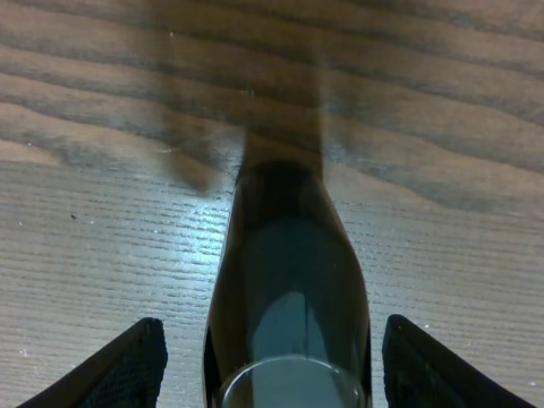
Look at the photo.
Prompt: Say the depth of the spot at pixel (526, 149).
Response: about 0.132 meters

Prompt: Need depth of the spot at pixel (401, 118) from the camera.
Response: about 0.127 meters

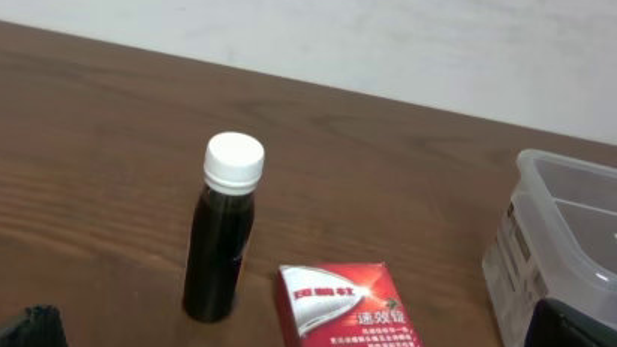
Prompt: Say the depth of the spot at pixel (339, 180).
Response: about 0.448 meters

Prompt: Need depth of the spot at pixel (403, 249) from the camera.
Response: about 0.392 meters

